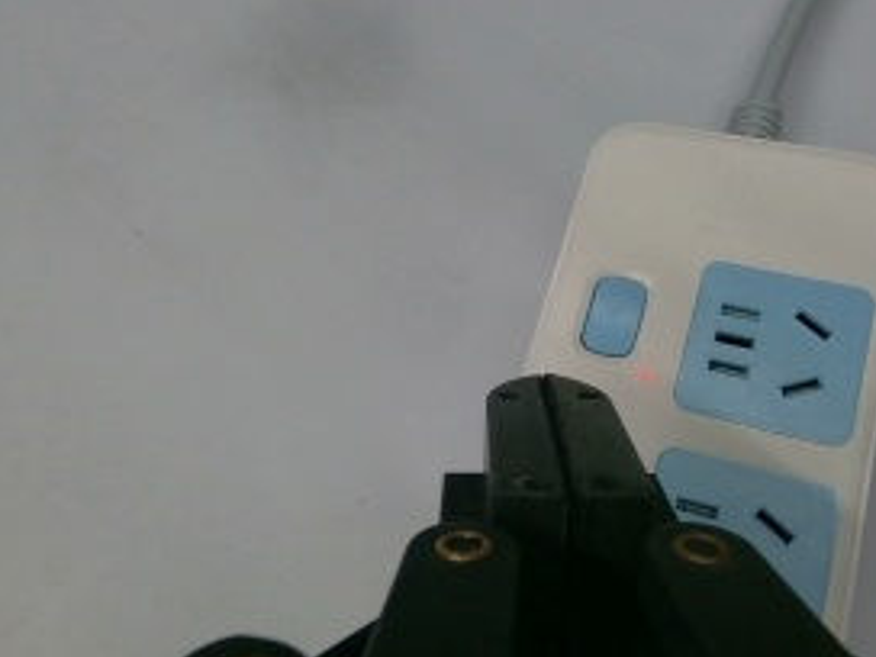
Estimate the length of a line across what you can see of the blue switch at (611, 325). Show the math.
Actual span ≈ 1.8 cm
Edge pixels: (603, 355), (625, 278)
Span in the image = √((625 - 603)² + (355 - 278)²) = 80 px
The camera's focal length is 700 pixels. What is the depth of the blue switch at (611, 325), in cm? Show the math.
Depth = focal length · actual span / span in the image = 700 · 1.8 / 80 = 15.8 cm
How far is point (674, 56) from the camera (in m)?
0.198
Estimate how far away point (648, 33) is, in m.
0.202
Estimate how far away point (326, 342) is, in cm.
19.0
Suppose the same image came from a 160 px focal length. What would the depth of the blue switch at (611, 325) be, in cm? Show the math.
Depth = focal length · actual span / span in the image = 160 · 1.8 / 80 = 3.6 cm
